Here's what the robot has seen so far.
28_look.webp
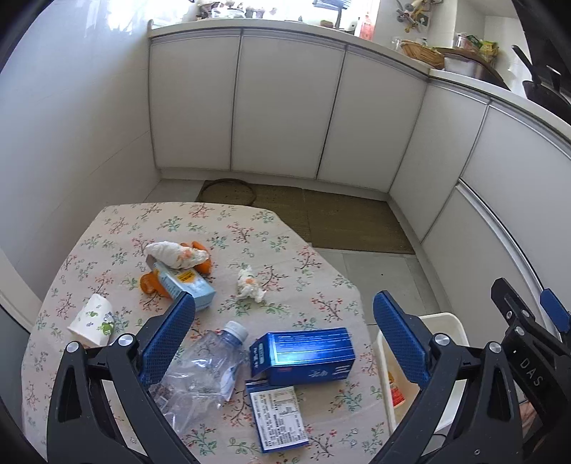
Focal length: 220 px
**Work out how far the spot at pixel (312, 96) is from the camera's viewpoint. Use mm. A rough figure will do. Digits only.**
752

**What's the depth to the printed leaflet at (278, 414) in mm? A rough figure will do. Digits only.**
194

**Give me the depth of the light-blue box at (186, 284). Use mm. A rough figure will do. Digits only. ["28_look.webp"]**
289

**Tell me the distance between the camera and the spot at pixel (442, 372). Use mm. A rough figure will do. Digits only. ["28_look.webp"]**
47

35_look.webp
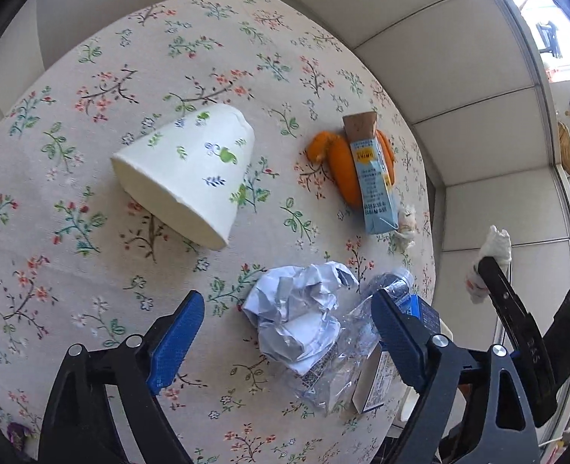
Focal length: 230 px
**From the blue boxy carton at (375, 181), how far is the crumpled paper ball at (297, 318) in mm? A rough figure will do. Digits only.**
141

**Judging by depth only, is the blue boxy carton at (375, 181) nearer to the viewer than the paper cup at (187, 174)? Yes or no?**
No.

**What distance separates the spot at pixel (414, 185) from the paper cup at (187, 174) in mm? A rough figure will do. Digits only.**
357

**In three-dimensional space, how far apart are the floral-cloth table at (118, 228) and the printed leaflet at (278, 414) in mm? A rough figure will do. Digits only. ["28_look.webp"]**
460

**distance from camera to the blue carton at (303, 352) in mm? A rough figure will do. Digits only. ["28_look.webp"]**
236

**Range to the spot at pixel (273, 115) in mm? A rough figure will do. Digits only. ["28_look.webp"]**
804

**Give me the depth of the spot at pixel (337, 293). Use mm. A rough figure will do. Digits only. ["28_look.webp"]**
364

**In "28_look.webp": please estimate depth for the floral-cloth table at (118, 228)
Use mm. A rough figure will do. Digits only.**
379

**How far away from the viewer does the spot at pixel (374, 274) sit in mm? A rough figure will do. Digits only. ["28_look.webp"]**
752

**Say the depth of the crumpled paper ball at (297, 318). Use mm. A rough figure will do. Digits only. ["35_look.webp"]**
129

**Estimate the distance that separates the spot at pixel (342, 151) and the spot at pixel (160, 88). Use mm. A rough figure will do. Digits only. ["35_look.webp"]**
170

